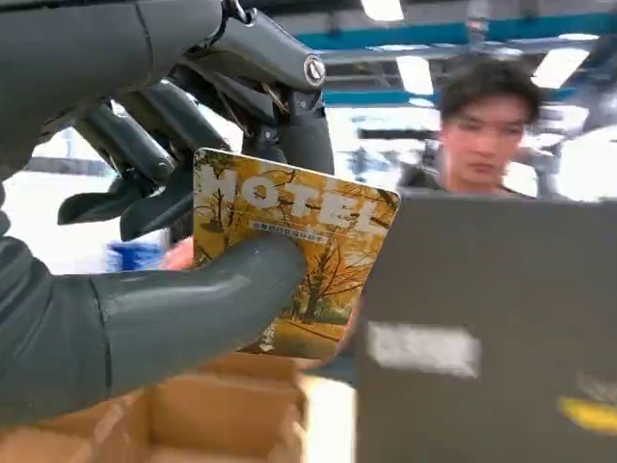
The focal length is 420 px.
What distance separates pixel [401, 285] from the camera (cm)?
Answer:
Looks like 27.9 centimeters.
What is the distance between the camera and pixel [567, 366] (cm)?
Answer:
It's about 25.7 centimeters away.
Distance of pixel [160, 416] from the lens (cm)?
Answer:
Somewhere near 27.3 centimeters.
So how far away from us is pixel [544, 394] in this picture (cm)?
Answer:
I'd estimate 26.6 centimeters.
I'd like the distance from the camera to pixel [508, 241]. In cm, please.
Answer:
That's 25.5 centimeters.
